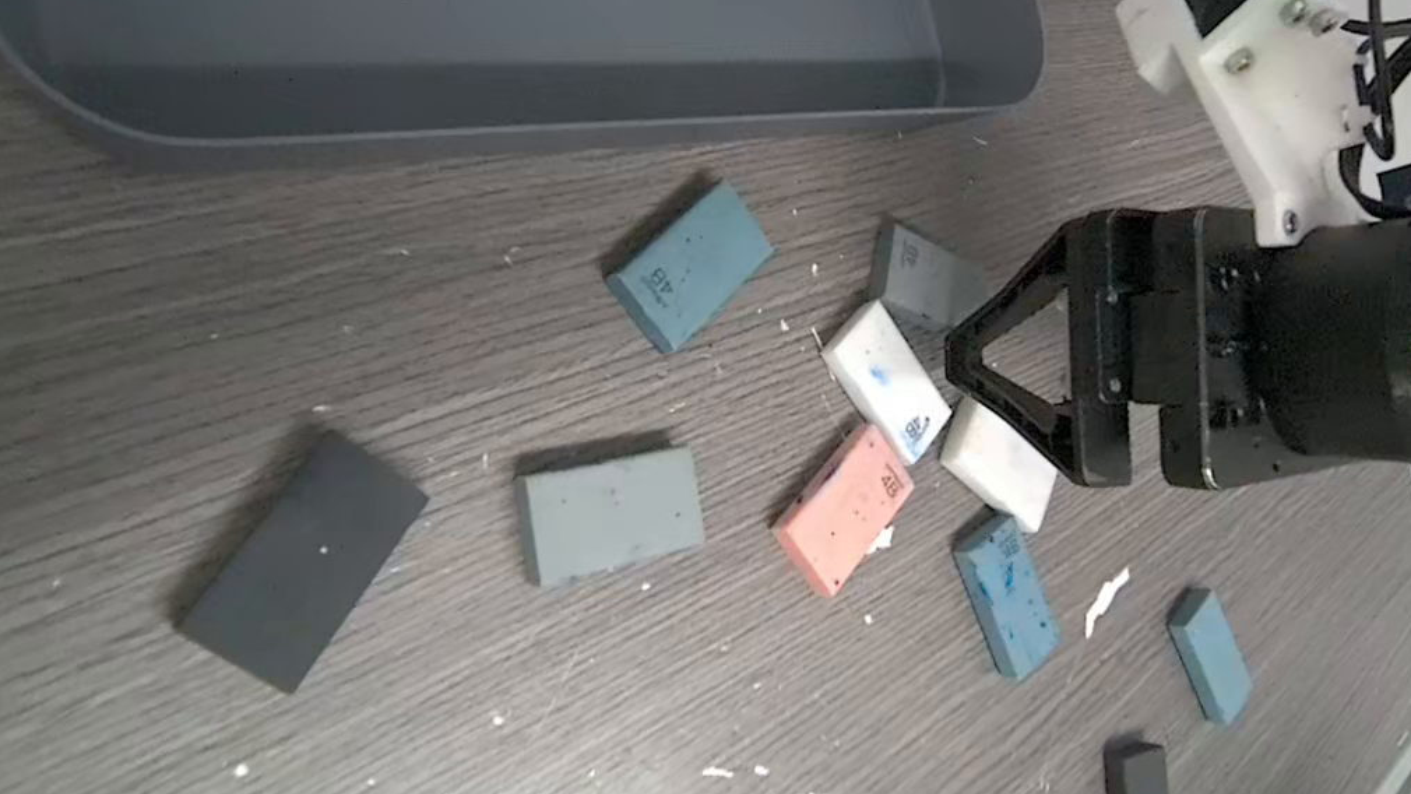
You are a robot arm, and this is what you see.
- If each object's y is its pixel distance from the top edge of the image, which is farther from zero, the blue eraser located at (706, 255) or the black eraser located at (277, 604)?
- The black eraser
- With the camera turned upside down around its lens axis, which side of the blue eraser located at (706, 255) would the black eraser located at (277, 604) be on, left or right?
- Right
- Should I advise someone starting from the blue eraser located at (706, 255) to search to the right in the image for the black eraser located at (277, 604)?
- No
